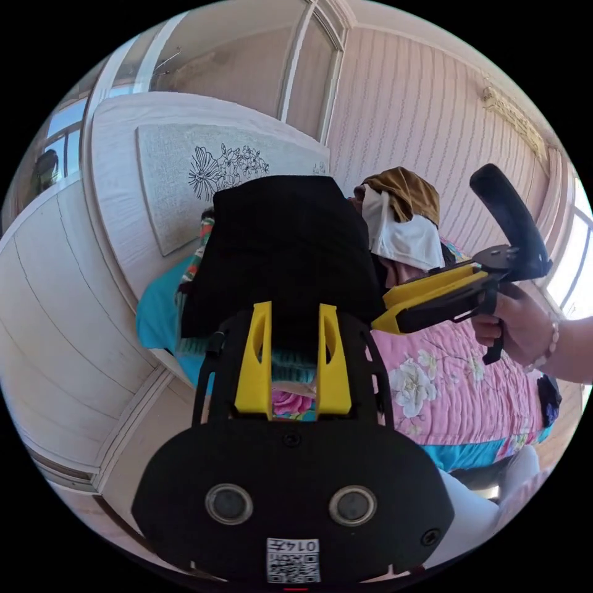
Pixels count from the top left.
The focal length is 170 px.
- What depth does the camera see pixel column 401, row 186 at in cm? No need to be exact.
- 40 centimetres
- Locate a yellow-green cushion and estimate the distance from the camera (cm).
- yellow-green cushion not visible
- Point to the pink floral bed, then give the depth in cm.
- column 445, row 383, 30 centimetres
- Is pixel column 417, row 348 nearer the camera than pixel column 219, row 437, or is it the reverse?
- pixel column 219, row 437
